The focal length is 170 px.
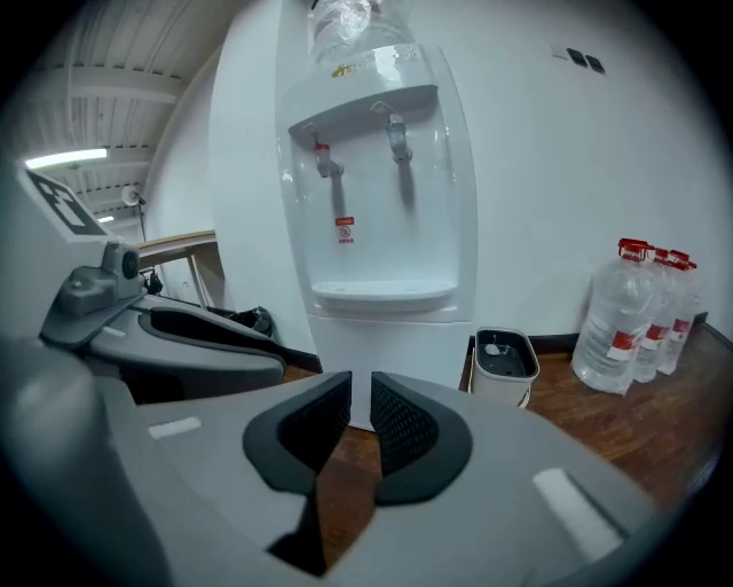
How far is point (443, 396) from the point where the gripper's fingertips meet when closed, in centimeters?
5.7

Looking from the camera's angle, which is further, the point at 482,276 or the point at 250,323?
the point at 250,323

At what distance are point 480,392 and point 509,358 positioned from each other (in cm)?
16.9

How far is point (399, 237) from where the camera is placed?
0.821 feet

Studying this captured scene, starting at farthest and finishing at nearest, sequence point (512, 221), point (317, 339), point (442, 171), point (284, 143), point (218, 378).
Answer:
1. point (512, 221)
2. point (317, 339)
3. point (284, 143)
4. point (442, 171)
5. point (218, 378)

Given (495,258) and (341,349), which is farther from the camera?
(495,258)

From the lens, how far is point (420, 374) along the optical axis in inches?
11.28

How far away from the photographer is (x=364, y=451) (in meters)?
0.360

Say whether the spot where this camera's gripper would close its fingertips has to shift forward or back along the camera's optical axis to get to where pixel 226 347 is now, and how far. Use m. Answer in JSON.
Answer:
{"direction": "back", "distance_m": 0.032}

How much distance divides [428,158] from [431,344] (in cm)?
27.6

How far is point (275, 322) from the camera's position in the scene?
0.652 metres

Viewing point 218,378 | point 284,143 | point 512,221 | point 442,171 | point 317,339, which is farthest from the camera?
point 512,221

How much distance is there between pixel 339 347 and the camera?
326 mm

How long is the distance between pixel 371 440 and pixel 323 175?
60.3 centimetres

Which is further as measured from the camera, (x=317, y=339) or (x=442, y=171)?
(x=317, y=339)

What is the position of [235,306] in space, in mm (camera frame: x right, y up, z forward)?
(-649, -85, 743)

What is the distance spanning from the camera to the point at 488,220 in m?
0.478

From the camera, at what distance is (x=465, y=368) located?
57.5cm

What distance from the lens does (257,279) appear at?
2.018 feet

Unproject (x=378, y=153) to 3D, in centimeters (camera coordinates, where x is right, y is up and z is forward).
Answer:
(2.0, 20.3, 21.7)

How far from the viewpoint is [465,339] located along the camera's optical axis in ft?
0.793

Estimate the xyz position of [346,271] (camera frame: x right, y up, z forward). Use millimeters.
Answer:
(-33, 32, 295)

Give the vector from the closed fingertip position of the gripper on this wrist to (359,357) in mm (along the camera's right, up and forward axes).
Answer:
(-5, -76, 211)

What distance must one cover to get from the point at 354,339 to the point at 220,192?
0.837 metres

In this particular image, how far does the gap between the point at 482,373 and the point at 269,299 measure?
0.730 meters

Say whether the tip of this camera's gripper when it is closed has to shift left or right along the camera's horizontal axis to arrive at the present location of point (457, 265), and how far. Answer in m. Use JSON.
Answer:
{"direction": "right", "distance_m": 0.131}

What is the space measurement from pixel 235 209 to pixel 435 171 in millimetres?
722
